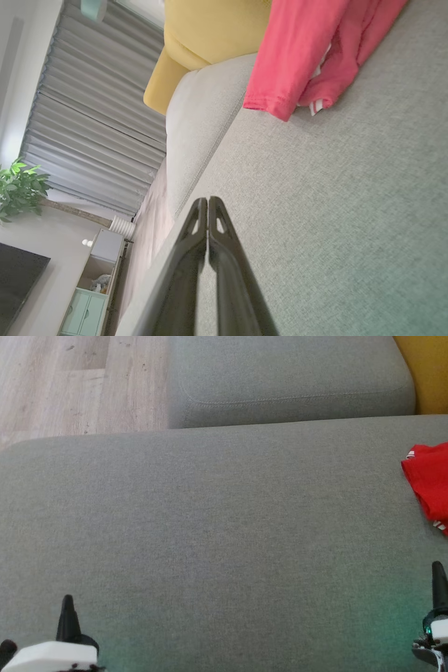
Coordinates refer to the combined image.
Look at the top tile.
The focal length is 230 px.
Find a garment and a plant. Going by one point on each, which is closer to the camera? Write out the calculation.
Garment: at (303, 52), depth ≈ 18.7 cm
Plant: at (15, 187), depth ≈ 291.4 cm
Comparison: 18.7 < 291.4
Closer to the camera: garment
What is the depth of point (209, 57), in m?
1.254
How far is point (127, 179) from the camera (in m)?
4.014
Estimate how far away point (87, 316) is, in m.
2.078
